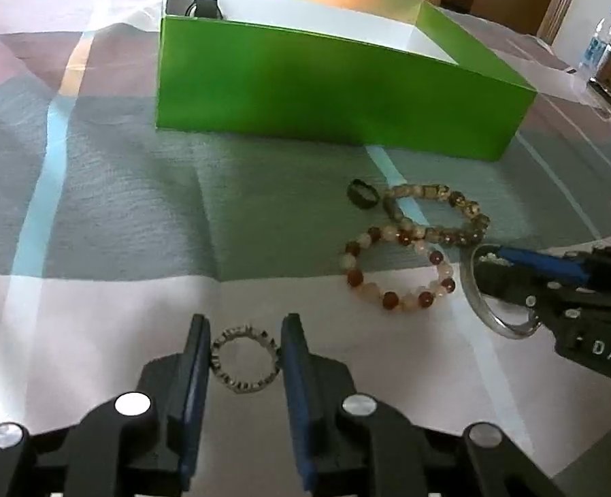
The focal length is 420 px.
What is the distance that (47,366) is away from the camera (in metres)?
0.128

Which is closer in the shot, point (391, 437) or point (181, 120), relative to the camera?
point (391, 437)

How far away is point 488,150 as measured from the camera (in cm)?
31.1

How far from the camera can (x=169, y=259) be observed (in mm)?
176

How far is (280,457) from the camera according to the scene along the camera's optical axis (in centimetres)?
13.6

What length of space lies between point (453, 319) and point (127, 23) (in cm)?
36.5

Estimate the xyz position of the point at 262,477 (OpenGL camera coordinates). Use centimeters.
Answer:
(-1.2, -8.0, -12.9)

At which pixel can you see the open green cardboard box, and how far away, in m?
[339, 105], 0.249 m

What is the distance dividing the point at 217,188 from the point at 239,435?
0.126m

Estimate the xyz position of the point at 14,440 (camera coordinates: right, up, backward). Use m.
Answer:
(-0.053, -0.038, -0.059)

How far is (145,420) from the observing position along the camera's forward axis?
0.074m

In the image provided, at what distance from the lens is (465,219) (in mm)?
259

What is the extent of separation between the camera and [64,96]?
9.14 inches

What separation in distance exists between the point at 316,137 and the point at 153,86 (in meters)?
0.119

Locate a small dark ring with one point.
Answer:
[362,193]

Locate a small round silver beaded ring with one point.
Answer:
(245, 358)

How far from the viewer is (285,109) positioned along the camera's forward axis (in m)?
0.242

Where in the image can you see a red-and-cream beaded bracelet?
(400, 270)

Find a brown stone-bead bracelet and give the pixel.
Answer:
(437, 214)

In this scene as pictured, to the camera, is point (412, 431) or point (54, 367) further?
point (54, 367)

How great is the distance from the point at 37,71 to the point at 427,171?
298mm

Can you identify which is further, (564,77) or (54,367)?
(564,77)
